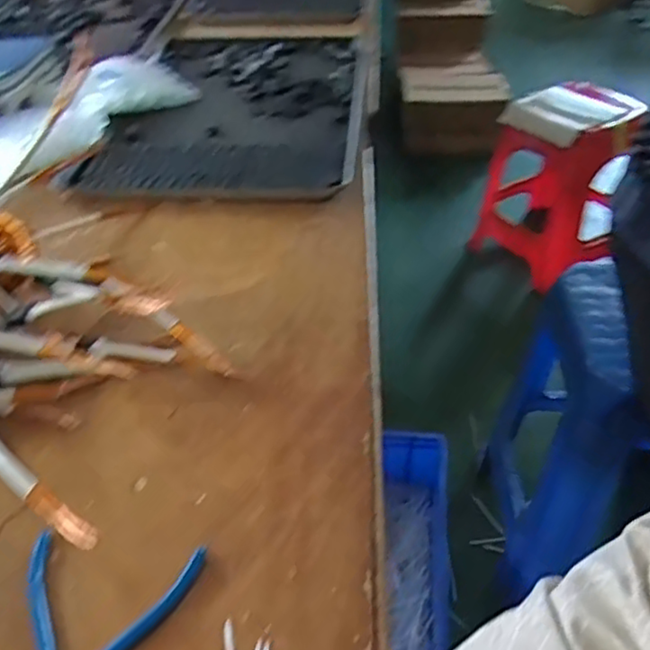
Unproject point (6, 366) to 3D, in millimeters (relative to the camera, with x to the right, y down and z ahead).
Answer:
(-296, 39, 622)

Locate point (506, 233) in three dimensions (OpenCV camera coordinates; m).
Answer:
(0.507, -0.255, 1.871)

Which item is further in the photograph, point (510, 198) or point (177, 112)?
point (510, 198)

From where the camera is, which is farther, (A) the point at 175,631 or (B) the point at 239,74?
(B) the point at 239,74

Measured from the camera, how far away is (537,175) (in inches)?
76.62

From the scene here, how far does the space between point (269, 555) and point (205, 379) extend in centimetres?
19.7

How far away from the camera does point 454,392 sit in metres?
1.761

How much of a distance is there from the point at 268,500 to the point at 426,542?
803 mm

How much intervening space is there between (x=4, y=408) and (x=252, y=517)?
258 millimetres

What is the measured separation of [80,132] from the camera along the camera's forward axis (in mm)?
969

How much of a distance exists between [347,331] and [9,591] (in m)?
0.378

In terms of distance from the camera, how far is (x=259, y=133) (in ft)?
3.351

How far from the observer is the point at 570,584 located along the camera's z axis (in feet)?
1.193

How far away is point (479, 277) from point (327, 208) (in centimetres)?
120.6

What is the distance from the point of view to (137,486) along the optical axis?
1.804 feet

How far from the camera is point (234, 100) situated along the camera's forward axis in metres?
1.117

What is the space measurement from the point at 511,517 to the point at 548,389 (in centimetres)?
29.2

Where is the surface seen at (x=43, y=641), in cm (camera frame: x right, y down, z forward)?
(-18.9, 21.2, 44.9)

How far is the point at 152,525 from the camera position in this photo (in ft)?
1.709

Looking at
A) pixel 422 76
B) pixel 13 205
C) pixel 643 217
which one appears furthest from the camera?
pixel 422 76

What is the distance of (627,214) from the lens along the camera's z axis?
0.796 metres

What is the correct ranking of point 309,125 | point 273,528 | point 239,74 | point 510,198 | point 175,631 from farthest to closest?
point 510,198 → point 239,74 → point 309,125 → point 273,528 → point 175,631

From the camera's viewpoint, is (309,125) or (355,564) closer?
(355,564)
